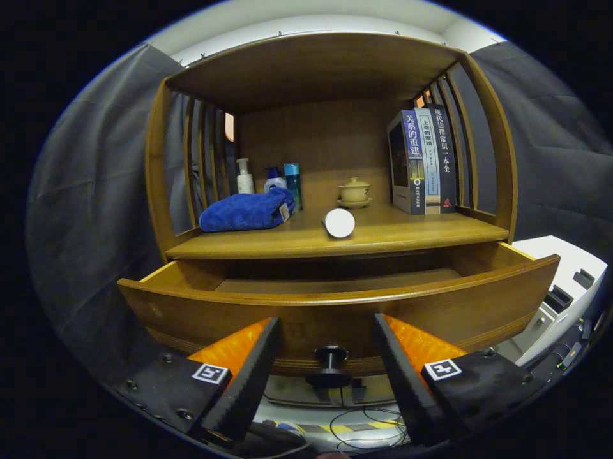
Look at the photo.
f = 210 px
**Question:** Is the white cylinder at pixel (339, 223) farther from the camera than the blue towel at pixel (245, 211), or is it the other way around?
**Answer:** The blue towel

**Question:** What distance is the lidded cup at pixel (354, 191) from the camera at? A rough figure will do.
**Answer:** 49 centimetres

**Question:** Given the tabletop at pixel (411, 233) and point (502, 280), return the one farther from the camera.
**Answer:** The tabletop at pixel (411, 233)

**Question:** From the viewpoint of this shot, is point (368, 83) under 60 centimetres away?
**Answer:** Yes

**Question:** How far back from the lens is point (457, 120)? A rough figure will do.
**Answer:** 30 centimetres

